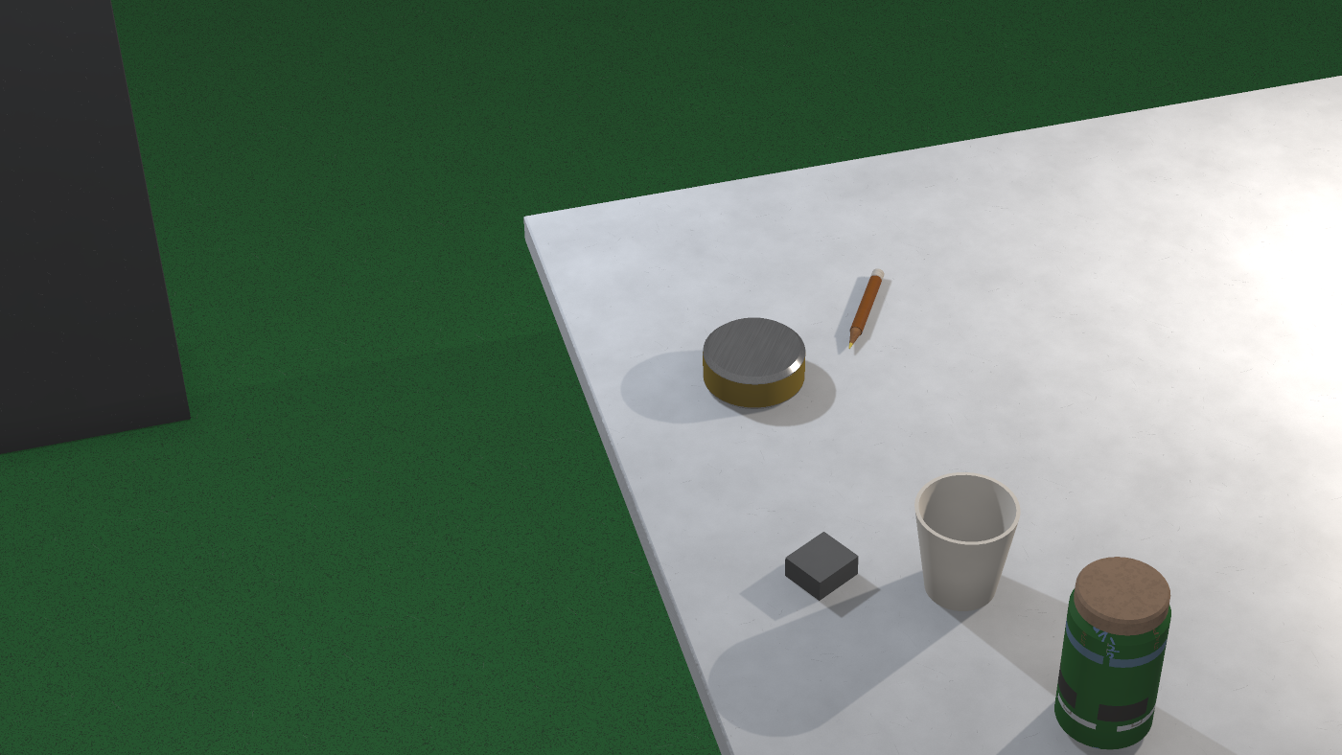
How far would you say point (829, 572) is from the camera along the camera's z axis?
5.791ft

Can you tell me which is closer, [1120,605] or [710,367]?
[1120,605]

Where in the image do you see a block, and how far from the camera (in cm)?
(821,565), 177.1 cm

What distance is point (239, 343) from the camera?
313.6 cm

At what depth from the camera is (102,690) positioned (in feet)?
8.744

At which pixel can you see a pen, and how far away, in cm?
(866, 305), 202.4 cm

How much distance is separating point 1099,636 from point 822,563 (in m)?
0.259

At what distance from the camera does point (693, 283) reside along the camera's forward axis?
2068 mm

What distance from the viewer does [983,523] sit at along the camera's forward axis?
1.772 metres

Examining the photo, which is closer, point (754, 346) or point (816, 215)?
point (754, 346)

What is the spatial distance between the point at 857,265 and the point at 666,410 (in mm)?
256

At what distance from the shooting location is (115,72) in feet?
8.767

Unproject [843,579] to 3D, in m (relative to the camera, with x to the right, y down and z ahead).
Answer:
(0.130, 0.153, 1.779)

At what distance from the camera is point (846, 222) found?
6.997 feet

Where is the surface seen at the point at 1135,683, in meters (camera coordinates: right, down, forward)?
(0.317, 0.209, 1.605)

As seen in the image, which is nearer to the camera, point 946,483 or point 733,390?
point 946,483

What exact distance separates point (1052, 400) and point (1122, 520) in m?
0.148

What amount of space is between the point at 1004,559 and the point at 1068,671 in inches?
5.14

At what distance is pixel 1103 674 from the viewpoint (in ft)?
5.251
